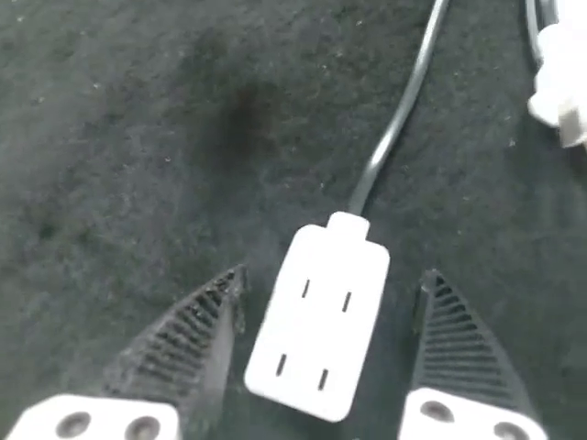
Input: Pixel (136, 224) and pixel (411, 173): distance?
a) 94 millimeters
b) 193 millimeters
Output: a
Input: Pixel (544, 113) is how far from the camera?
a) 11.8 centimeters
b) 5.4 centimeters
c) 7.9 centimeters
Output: a
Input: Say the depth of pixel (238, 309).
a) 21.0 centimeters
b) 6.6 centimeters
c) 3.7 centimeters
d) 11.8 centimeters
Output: d
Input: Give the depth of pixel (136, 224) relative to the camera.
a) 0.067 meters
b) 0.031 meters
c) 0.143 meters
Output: c
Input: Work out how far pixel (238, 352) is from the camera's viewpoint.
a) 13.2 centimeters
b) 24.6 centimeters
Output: a
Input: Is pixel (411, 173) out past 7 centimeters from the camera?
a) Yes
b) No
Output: a
